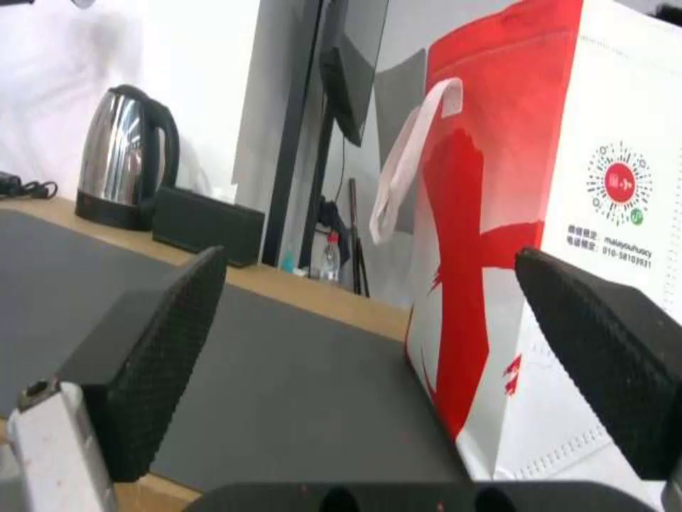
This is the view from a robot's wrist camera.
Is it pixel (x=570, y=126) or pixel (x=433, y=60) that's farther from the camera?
Pixel (x=433, y=60).

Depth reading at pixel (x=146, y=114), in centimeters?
78.0 cm.

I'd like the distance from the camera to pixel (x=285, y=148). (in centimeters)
98.4 cm.

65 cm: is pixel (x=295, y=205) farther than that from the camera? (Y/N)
Y.

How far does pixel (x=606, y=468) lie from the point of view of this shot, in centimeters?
28.5 cm.

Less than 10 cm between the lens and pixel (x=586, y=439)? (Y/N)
N.

